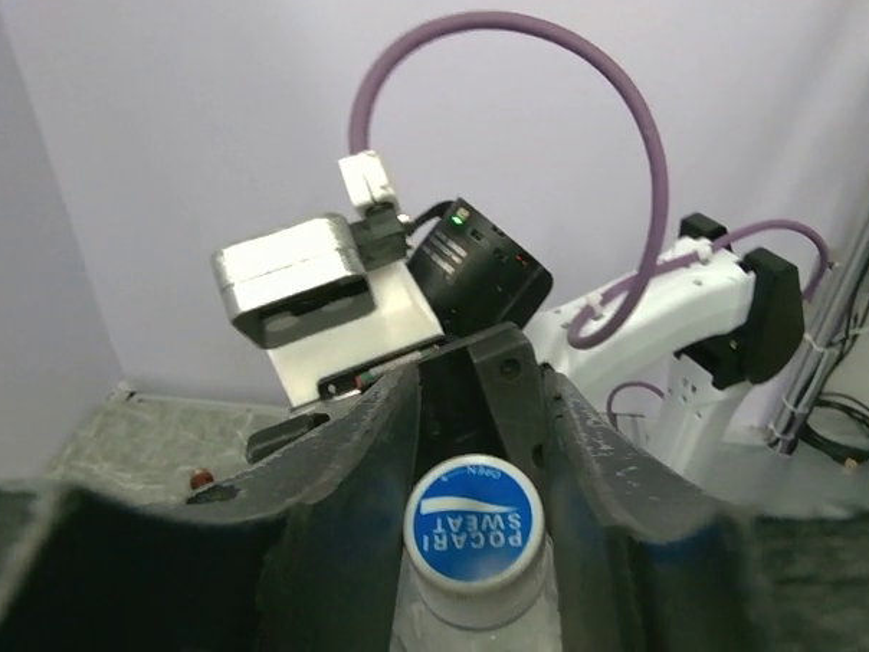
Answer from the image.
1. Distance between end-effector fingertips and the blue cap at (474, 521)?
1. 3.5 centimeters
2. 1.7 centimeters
1.
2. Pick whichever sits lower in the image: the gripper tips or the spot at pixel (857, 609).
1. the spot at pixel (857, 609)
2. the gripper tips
1.
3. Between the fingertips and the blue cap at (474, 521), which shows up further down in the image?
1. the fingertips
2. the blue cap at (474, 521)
2.
